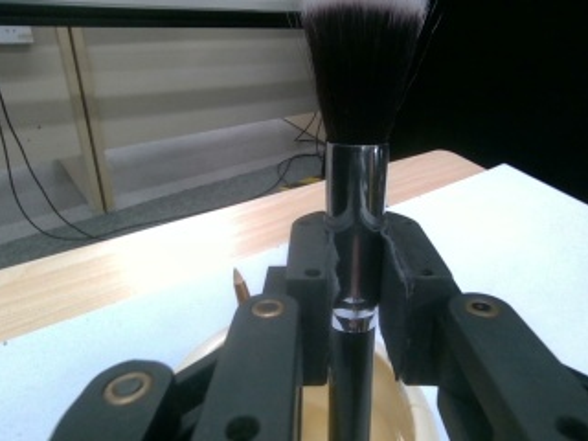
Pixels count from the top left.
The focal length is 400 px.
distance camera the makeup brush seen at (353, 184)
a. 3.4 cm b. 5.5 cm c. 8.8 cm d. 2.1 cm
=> c.
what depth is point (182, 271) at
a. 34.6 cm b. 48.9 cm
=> a.
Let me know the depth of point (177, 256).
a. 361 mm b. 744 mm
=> a.
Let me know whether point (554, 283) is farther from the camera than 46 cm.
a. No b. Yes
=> a.
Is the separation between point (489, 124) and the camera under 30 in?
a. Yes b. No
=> b.
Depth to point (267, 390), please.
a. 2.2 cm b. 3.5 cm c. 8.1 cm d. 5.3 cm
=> d.
